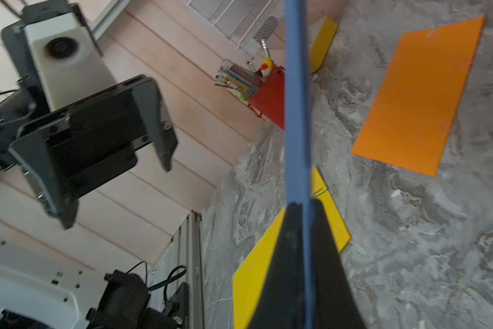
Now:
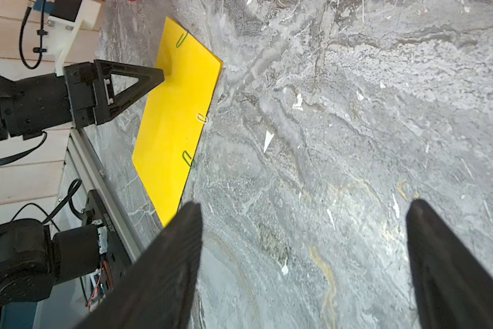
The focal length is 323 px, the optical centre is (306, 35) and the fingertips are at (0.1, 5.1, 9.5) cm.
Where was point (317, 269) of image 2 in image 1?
out of view
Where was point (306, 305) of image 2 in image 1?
out of view
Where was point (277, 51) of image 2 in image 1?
[409, 260]
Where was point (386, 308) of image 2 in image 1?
out of view
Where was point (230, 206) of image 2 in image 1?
out of view
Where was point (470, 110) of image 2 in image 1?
out of view
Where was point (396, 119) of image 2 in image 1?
out of view
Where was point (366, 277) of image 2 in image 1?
out of view
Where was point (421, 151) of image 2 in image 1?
out of view
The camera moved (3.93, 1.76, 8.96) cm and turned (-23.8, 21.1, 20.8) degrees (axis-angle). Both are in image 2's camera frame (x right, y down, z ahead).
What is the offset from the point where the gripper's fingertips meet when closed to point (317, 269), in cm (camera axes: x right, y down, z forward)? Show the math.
In image 1: out of view, so can't triangulate
Depth ~ 24.4 cm
Right of the camera ~ 0.9 cm
Down from the camera ~ 16.5 cm
From the fingertips = (right, down, depth) - fingertips = (0.9, 16.5, 24.4) - (0.1, 5.1, 9.5) = (0.8, 11.4, 14.9) cm
Between the fingers? no
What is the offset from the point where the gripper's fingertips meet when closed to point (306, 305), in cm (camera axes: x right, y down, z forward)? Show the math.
In image 1: out of view, so can't triangulate
Depth ~ 24.7 cm
Right of the camera ~ 0.0 cm
Down from the camera ~ 19.3 cm
From the fingertips = (right, down, depth) - fingertips = (0.0, 19.3, 24.7) - (0.1, 5.1, 9.5) = (-0.1, 14.2, 15.2) cm
Between the fingers? no
